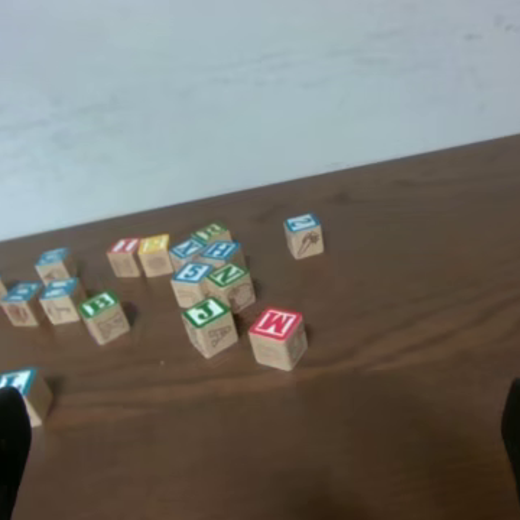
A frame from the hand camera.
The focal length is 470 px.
(1) Give the depth of the blue-edged cube @ (64,293) relative to the camera.
Solution: about 42.7 cm
(2) What gripper opening do I need for the blue-edged cube @ (64,293)?
Solution: about 3.5 cm
